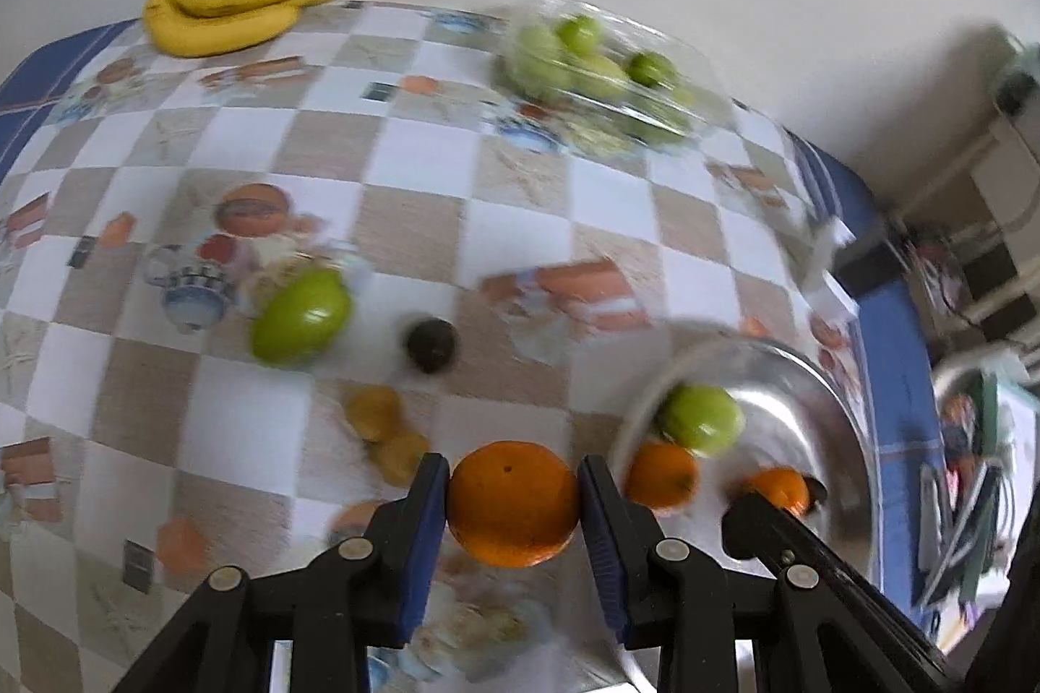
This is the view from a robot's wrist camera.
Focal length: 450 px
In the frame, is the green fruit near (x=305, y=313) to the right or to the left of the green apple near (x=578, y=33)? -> Left
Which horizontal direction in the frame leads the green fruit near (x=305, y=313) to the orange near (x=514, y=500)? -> Right
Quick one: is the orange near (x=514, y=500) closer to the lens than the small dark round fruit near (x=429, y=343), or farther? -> Closer
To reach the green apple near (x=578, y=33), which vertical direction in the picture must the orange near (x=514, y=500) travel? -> Up
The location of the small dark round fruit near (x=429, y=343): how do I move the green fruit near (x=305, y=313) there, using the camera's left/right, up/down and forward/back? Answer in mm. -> Right 54 millimeters, down 13 millimeters, forward 22 millimeters
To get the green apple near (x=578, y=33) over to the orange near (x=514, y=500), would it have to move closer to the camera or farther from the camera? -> Closer
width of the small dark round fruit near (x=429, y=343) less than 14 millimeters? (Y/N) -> N
